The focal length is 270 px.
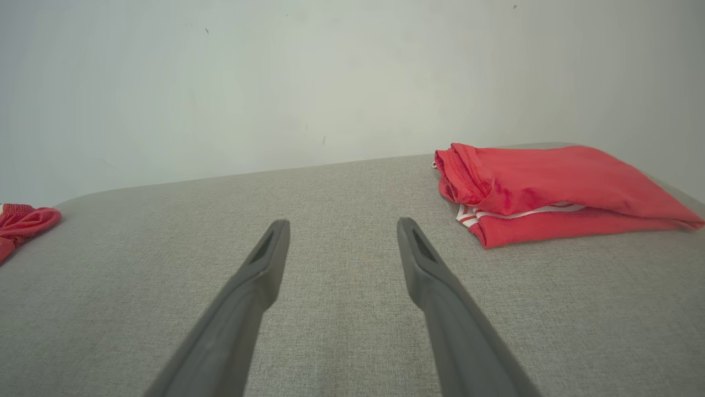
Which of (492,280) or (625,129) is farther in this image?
(625,129)

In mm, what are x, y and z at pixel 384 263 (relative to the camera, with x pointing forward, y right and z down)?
(232, 26, 39)

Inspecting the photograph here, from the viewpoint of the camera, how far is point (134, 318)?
0.224 meters

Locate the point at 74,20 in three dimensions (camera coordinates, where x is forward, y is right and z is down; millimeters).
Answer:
(511, -580, -410)

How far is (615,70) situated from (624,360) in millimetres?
605

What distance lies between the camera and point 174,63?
54.4 centimetres

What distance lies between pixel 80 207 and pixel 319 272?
1.690 feet

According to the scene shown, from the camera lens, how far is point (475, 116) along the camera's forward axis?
1.826 ft

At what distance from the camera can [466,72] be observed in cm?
51.7

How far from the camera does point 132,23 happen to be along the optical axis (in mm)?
510

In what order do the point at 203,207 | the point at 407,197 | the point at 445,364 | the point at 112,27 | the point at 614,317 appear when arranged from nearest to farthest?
1. the point at 445,364
2. the point at 614,317
3. the point at 407,197
4. the point at 203,207
5. the point at 112,27

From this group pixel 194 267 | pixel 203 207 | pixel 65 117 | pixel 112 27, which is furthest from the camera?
pixel 65 117

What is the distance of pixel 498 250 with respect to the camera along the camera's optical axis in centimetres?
22.9

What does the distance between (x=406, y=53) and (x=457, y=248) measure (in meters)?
0.434

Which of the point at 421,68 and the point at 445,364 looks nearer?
the point at 445,364

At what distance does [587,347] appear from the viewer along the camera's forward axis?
6.29 inches

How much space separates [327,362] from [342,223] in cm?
14.5

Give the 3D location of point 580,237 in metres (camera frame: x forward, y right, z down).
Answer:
(0.230, 0.198, 0.016)

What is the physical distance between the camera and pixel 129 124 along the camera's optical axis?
24.36 inches

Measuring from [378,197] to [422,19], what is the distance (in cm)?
37.7

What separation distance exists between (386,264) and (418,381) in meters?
0.093

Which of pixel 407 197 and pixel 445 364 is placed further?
pixel 407 197

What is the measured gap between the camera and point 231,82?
21.92 inches
